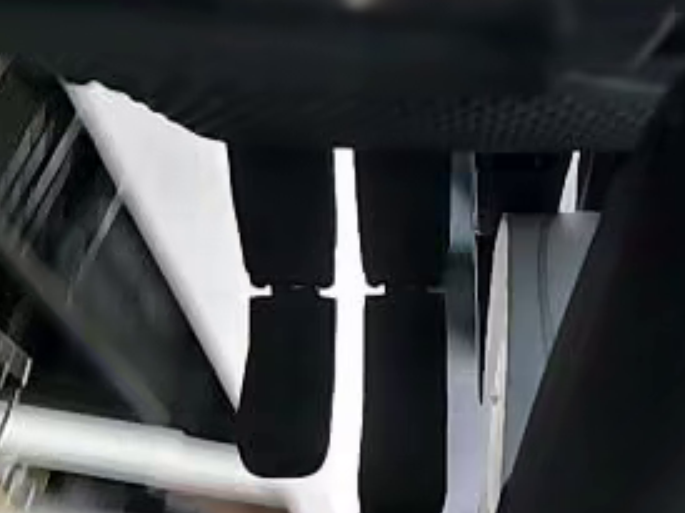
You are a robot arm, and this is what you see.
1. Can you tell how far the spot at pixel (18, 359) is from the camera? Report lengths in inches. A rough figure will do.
26 inches
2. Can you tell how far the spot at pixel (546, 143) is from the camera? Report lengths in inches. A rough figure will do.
3 inches
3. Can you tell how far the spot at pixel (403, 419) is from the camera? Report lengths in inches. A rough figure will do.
5 inches
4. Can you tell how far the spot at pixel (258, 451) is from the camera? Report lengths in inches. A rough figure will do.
6 inches
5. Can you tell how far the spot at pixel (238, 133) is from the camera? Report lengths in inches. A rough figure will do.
4 inches
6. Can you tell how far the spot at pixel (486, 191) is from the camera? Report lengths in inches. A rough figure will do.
5 inches
